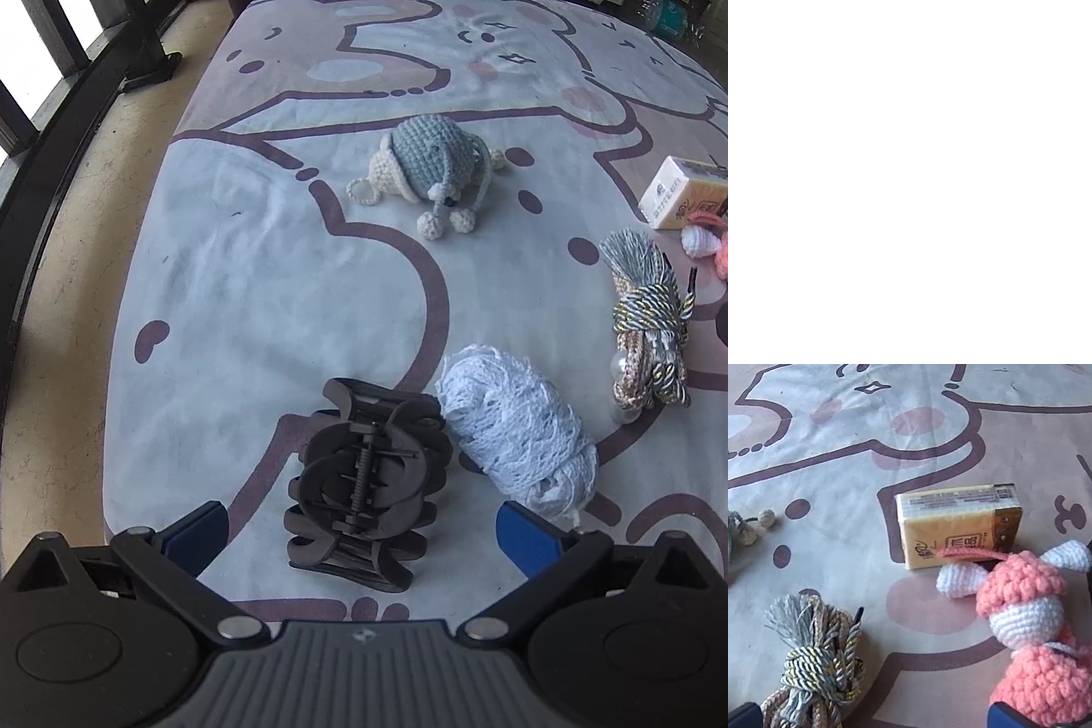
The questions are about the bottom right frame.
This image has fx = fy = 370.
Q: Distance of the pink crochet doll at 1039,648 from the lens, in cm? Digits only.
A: 19.1
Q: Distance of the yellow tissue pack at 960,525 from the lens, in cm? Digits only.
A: 21.7
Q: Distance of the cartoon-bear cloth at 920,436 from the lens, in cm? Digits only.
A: 32.4
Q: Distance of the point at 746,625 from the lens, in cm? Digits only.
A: 24.3
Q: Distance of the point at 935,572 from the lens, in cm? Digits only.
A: 25.5
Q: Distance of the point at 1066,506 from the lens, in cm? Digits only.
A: 28.1
